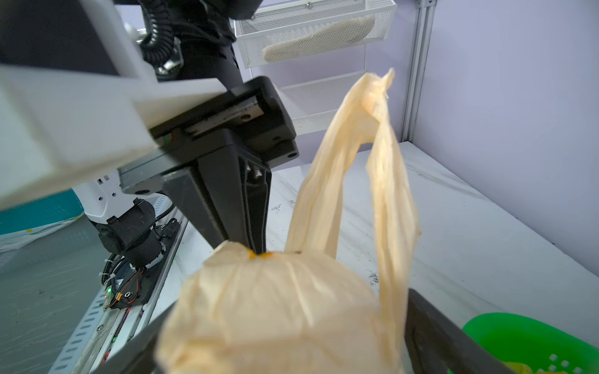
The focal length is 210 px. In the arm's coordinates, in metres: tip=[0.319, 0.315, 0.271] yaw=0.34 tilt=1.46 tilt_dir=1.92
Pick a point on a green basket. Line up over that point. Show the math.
Green basket: pixel (518, 339)
Where the gripper would land: (293, 300)
Offset right in the picture ≈ 0.200 m
Offset up in the picture ≈ 0.037 m, ignoring height (the point only appears below the landing spot because of the viewpoint)
Picture right, in the arm's axes = (cos(yaw), sin(yaw)) = (cos(0.34), sin(0.34)) = (0.943, 0.333)
Picture up, in the arm's axes = (-sin(yaw), cos(yaw)) = (-0.333, 0.943)
Move = offset right * picture right + offset up * picture up = 0.200 * (0.943, 0.333) + 0.037 * (-0.333, 0.943) = (0.176, 0.101) m
New position = tip + move = (0.319, 0.315) + (0.176, 0.101) = (0.495, 0.416) m
Distance to move = sqrt(0.176^2 + 0.101^2) = 0.203 m
Lined up before the move (within 0.02 m)? 0.203 >= 0.02, so no
